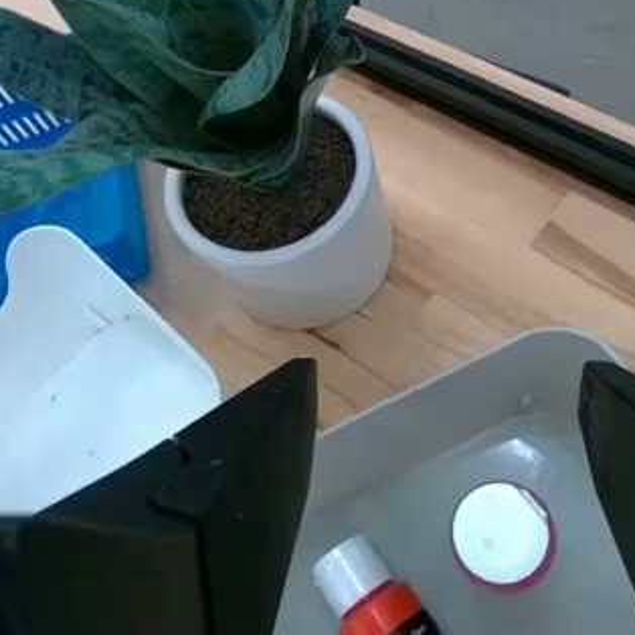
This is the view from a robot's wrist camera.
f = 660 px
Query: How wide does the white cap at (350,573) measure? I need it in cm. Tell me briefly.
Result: The white cap at (350,573): about 2.5 centimetres.
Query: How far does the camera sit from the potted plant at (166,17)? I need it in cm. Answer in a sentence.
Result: I'd say 22.0 centimetres.
